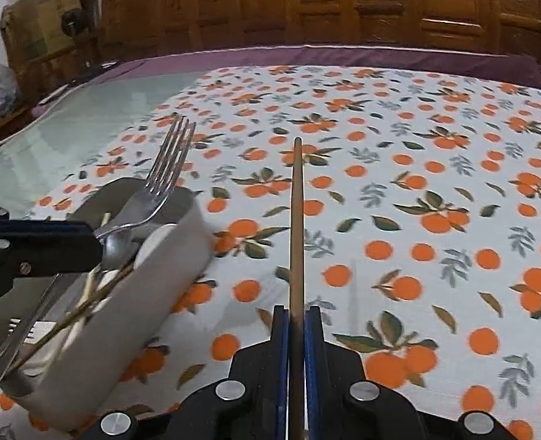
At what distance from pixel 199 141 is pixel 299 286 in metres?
0.39

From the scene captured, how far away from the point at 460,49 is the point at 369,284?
108.5cm

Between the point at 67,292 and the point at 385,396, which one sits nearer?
the point at 385,396

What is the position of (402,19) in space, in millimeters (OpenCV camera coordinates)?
(427, -673, 1038)

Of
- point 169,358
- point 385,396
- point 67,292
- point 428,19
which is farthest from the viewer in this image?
point 428,19

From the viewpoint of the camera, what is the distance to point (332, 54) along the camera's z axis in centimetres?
106.7

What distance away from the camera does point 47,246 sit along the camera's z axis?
0.428ft

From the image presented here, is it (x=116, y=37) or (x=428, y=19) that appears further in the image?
(x=116, y=37)

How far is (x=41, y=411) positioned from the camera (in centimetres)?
17.2

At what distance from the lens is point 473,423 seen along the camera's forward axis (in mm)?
60

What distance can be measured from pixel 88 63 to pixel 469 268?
209.8cm

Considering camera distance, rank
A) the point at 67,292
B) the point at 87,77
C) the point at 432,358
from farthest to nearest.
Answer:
the point at 87,77 > the point at 67,292 > the point at 432,358

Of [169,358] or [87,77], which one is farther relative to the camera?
[87,77]

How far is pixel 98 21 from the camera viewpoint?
1721 millimetres

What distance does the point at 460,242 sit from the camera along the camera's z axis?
0.859 ft

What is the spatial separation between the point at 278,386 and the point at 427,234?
9.19 inches

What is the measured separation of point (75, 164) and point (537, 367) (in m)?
0.63

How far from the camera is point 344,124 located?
0.44m

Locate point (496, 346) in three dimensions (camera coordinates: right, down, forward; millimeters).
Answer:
(142, 80, 190)

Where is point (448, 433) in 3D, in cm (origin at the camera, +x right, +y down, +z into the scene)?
(3.9, 4.7, 6.4)

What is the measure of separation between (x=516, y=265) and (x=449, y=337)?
8.9cm

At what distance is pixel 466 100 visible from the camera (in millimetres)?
451

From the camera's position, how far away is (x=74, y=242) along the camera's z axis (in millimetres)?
142
